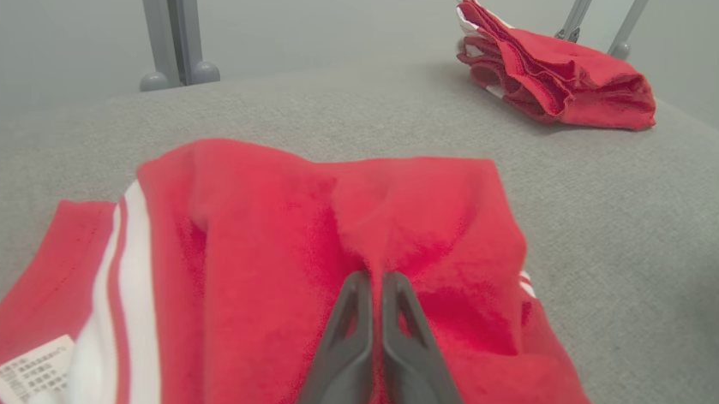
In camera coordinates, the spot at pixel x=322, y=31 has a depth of 739 millimeters.
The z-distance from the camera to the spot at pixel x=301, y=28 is 713 millimeters.
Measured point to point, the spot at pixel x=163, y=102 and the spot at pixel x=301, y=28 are 461 millimeters apart.
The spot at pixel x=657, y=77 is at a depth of 936 millimeters.
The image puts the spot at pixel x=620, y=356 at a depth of 186 millimeters.
